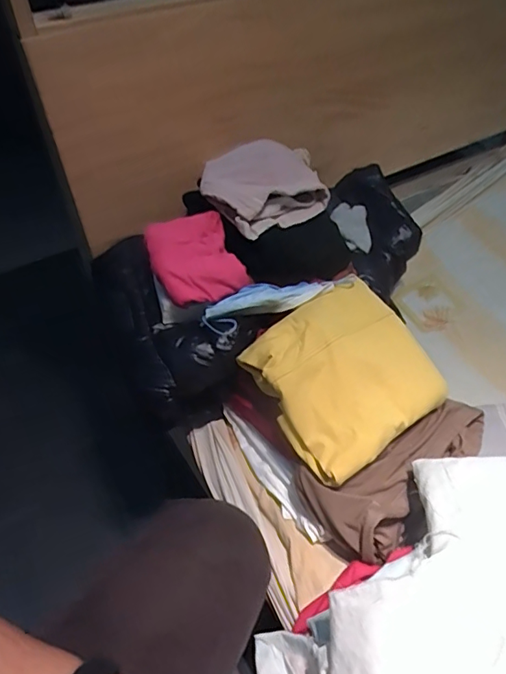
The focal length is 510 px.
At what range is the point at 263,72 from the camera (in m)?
0.785

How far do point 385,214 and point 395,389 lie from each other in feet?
1.190

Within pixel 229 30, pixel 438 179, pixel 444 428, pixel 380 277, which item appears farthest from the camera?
pixel 438 179

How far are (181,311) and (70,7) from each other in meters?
0.380

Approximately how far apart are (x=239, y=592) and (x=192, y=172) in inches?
24.69

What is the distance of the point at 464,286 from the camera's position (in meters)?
0.925

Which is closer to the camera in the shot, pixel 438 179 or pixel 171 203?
pixel 171 203

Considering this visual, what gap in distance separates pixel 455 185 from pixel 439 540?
0.909 metres

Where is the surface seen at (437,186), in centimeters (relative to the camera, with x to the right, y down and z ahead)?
(42.9, -35.1, 117.8)

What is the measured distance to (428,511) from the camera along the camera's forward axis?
0.505 meters

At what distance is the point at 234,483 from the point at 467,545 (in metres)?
0.285

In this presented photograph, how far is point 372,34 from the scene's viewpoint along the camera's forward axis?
2.789ft

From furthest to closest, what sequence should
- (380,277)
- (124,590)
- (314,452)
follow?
1. (380,277)
2. (314,452)
3. (124,590)

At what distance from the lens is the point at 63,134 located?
662mm

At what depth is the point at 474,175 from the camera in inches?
46.29

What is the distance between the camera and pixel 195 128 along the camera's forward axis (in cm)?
76.2

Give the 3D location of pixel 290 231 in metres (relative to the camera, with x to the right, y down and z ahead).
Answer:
(0.053, -0.147, 0.707)

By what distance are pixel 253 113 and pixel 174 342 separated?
16.66 inches

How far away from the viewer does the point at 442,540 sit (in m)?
0.474

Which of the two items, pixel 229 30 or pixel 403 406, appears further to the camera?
pixel 229 30

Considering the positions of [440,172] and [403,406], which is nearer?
[403,406]

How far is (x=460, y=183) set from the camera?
3.782 feet

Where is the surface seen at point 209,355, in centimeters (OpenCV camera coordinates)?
(-5.1, 2.2, 60.4)
